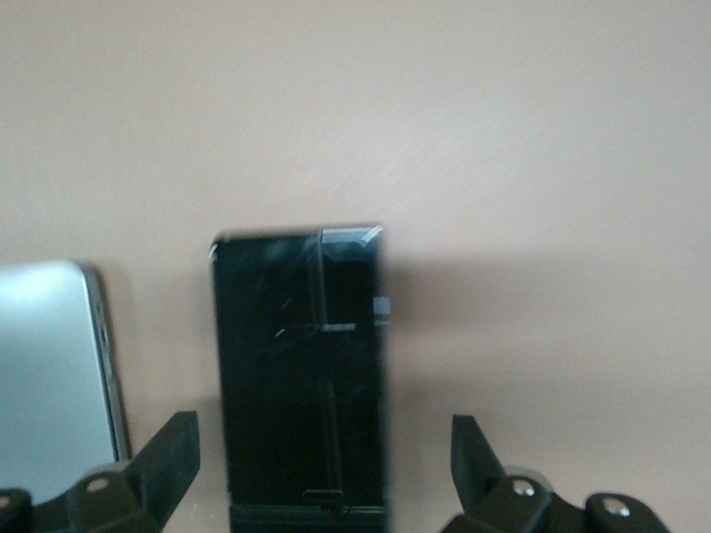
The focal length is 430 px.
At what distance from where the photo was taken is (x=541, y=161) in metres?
0.17

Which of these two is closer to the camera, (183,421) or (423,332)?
(183,421)

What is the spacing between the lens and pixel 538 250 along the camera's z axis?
17.7 centimetres

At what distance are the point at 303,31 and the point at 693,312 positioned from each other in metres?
0.20

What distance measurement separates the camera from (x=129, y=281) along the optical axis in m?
0.20

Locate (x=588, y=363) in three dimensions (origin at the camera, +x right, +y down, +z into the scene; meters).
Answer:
(0.096, 0.040, 0.178)

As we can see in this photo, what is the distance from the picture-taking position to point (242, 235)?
0.19 metres

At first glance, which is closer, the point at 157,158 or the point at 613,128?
the point at 613,128

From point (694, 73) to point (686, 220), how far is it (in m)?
0.06

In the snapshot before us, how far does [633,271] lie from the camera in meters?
0.17

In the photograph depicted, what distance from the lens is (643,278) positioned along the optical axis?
174 millimetres

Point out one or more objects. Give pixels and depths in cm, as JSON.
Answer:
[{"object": "phone", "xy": [298, 368], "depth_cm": 17.5}]

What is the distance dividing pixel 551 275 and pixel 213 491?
0.18m

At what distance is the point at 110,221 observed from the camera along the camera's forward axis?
196 mm

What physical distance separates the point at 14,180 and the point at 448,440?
0.23 metres

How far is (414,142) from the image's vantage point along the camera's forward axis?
0.18 meters

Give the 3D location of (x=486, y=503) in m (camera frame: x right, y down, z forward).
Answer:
(0.030, 0.055, 0.099)
